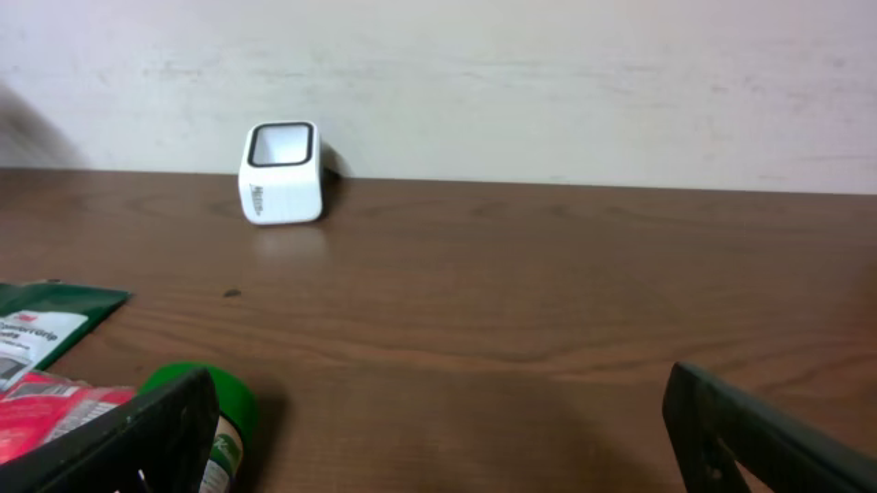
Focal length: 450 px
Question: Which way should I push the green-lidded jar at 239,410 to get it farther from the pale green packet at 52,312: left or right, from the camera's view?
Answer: right

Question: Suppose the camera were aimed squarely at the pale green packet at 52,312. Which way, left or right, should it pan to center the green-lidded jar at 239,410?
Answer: right

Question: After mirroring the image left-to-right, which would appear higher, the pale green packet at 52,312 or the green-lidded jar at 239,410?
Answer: the pale green packet

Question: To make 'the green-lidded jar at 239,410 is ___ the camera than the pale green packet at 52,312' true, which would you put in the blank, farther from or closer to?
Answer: closer to

